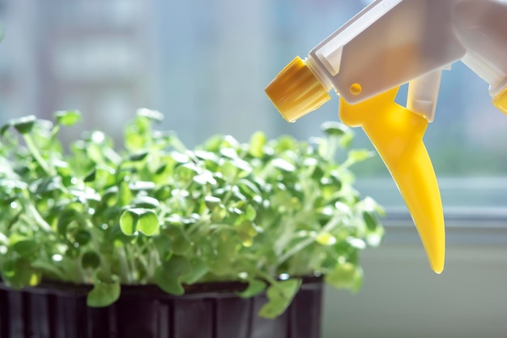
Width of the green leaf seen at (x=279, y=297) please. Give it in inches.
Around 0.4 in across.

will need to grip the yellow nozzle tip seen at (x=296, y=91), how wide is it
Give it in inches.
My estimate is 0.6 in.

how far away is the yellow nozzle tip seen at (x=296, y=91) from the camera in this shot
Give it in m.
Somewhere near 0.300 m.

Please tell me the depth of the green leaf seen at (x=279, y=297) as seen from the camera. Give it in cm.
The depth is 36.8 cm.

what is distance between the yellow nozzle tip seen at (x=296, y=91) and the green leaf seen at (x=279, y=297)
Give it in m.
Roughly 0.099 m in a straight line.

